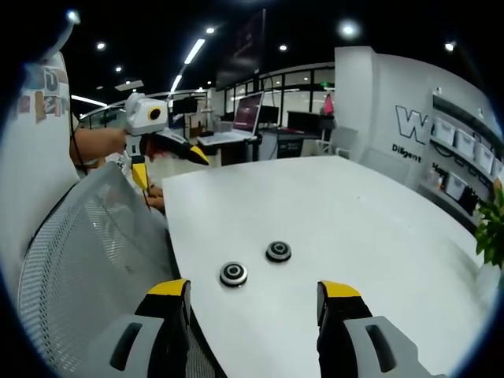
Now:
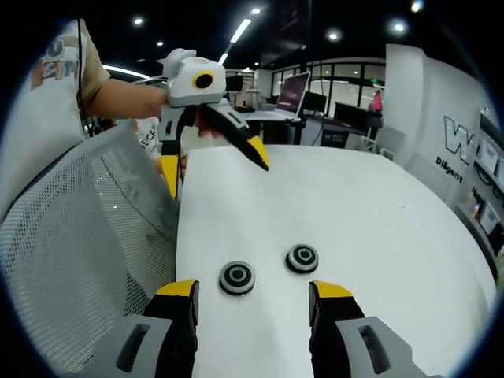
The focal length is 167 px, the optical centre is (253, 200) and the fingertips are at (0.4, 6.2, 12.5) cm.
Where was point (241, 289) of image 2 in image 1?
[238, 281]
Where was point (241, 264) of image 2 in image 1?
[235, 263]
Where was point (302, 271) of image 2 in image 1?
[280, 260]
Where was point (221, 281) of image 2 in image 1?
[222, 277]
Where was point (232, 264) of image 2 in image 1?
[228, 264]
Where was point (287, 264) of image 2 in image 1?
[267, 257]
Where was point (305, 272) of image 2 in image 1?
[282, 260]
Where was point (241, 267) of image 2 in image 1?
[235, 265]
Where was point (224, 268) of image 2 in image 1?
[222, 268]
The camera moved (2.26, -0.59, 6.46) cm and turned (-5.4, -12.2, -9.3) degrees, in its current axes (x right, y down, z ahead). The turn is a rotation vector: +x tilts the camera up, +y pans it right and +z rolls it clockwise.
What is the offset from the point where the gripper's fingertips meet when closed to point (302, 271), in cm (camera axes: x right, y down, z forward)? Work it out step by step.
Same point in image 1: (280, 260)
Lens distortion: too large to triangulate
Estimated depth ≈ 19.4 cm
Right of the camera ≈ 6.3 cm
Down from the camera ≈ 9.1 cm
From the fingertips = (right, down, depth) − fingertips = (6.3, 9.1, 19.4) − (0.4, 6.2, 12.5) = (5.9, 2.9, 6.9) cm
Is that point where the fingertips would close? no
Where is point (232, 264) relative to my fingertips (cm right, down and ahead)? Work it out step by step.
Same point in image 1: (228, 264)
Lens distortion: too large to triangulate
Estimated depth ≈ 18.9 cm
Right of the camera ≈ -2.5 cm
Down from the camera ≈ 7.8 cm
From the fingertips = (right, down, depth) − fingertips = (-2.5, 7.8, 18.9) − (0.4, 6.2, 12.5) = (-2.9, 1.6, 6.4) cm
Is that point where the fingertips would close? no
